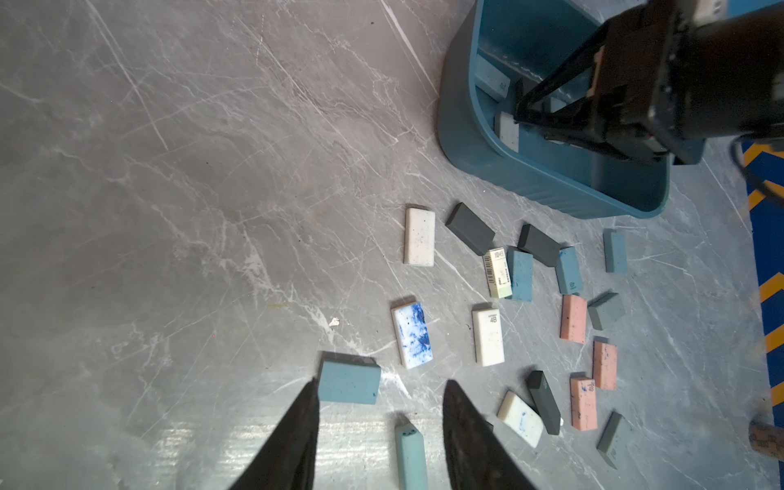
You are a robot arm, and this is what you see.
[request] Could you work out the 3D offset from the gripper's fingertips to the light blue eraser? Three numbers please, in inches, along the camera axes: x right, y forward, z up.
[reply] (-1.0, 4.0, -1.8)
